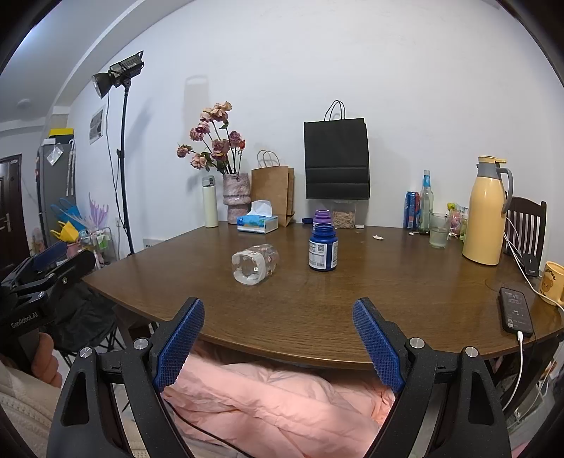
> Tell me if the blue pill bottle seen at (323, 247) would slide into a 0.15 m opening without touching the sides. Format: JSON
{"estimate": true}
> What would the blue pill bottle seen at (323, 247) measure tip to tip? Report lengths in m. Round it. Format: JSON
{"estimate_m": 0.10}
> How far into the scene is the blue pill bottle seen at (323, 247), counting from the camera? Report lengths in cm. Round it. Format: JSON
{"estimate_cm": 45}
